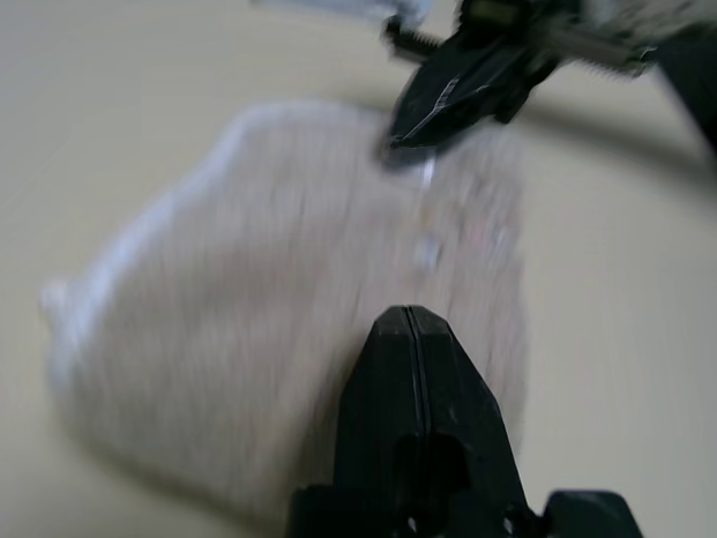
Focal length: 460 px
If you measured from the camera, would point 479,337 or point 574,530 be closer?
point 574,530

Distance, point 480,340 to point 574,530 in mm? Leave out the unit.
135

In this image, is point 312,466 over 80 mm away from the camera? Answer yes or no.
Yes

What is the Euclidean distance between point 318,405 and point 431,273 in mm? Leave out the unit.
83

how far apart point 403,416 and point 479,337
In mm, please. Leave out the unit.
114

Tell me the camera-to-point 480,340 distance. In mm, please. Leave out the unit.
189

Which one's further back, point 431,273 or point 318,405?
point 431,273

